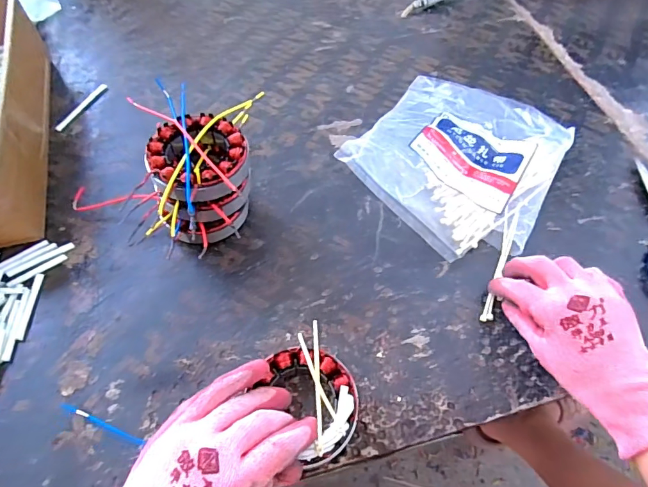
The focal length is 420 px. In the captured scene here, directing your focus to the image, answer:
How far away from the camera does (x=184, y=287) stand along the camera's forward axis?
0.40m

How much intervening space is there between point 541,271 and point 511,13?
0.49 metres

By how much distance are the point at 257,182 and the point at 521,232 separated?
0.927ft

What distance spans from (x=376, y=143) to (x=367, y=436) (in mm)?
266

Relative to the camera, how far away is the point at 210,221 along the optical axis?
1.322 ft

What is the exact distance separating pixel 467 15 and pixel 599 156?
30.5cm

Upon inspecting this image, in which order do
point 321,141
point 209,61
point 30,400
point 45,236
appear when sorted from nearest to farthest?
point 30,400
point 45,236
point 321,141
point 209,61

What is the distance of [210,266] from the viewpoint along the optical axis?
1.356 ft

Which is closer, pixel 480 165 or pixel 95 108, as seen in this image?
pixel 480 165

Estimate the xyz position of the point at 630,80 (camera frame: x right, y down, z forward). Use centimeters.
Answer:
(41.7, -22.2, 57.2)

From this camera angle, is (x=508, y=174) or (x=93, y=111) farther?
(x=93, y=111)

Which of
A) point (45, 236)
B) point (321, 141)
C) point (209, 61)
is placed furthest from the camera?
point (209, 61)

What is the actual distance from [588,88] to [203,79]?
50.9 centimetres

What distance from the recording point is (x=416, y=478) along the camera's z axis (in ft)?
2.66

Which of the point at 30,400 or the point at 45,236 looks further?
the point at 45,236

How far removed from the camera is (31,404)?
1.134ft

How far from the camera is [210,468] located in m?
0.24

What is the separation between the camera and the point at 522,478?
0.80m

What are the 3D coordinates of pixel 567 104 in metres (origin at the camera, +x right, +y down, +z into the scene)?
(0.315, -0.179, 0.543)

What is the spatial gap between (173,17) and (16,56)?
0.26 meters

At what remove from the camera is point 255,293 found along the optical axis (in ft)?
1.31

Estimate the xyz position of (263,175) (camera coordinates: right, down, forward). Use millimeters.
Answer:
(-68, -76, 474)

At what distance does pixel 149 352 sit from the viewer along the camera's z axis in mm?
370
